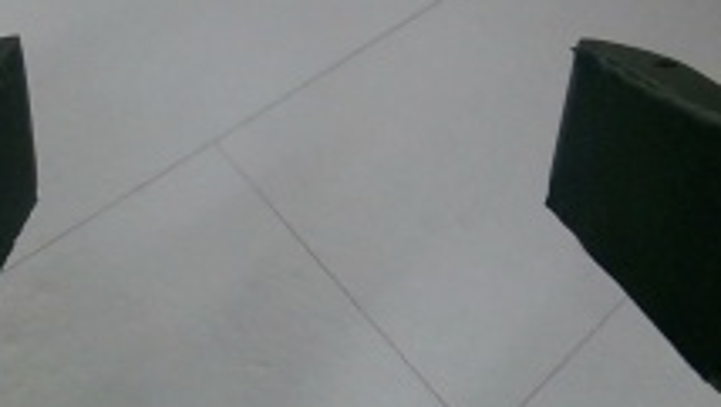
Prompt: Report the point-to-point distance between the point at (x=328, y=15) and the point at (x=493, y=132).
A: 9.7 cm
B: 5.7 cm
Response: B

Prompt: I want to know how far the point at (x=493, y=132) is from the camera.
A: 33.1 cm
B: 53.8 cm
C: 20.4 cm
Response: C

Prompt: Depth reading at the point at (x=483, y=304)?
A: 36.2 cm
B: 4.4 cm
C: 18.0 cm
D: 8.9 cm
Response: C

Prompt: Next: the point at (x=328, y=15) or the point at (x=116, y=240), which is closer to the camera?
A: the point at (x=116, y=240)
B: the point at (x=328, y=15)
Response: A

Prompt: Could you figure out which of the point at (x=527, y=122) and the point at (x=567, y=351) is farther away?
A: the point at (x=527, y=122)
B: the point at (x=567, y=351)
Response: A

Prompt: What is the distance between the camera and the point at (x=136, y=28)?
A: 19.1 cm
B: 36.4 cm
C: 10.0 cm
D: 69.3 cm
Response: A

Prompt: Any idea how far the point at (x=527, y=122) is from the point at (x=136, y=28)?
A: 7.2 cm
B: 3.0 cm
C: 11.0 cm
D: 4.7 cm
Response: C

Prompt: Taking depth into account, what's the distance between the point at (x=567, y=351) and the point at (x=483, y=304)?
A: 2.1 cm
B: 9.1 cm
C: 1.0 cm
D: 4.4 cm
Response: A

